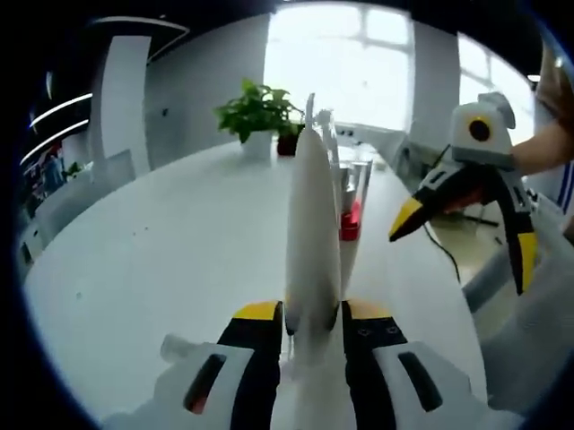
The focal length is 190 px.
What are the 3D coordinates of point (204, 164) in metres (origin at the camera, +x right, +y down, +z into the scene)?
(-0.445, -0.249, 0.731)

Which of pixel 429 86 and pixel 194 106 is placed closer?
pixel 429 86

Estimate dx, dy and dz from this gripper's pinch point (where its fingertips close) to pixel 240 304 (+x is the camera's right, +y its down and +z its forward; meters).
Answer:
(-0.071, 0.045, 0.069)

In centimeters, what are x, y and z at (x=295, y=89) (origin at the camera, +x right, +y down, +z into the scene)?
(-11.3, -146.4, 174.9)

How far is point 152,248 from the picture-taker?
0.254 meters

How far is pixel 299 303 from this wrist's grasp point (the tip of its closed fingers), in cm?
5.4

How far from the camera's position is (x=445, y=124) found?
1529 millimetres

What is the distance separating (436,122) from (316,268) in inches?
92.93

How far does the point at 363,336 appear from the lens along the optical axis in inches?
2.72

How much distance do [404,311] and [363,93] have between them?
2.160m

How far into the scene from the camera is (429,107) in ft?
4.877

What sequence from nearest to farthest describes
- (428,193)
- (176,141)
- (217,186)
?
(428,193)
(217,186)
(176,141)

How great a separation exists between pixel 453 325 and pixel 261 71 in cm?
251.6

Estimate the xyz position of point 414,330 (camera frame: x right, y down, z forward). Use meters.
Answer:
(0.123, 0.123, 0.162)

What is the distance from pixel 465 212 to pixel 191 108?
4.052m

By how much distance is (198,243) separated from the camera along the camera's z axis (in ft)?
0.920

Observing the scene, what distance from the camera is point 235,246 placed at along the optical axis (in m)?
0.280

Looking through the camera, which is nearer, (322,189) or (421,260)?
(322,189)

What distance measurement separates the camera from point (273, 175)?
0.585 meters

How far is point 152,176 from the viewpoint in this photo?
2.082 feet

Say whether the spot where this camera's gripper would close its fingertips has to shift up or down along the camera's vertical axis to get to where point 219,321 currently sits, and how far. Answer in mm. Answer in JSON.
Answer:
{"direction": "down", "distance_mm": 58}

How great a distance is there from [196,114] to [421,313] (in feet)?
9.266

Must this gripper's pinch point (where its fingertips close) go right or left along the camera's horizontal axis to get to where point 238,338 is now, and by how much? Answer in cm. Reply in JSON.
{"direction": "left", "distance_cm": 2.7}

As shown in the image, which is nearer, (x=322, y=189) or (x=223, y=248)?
(x=322, y=189)

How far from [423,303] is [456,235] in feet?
6.933

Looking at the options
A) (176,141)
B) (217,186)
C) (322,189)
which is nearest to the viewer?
(322,189)

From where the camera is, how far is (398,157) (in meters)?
1.850
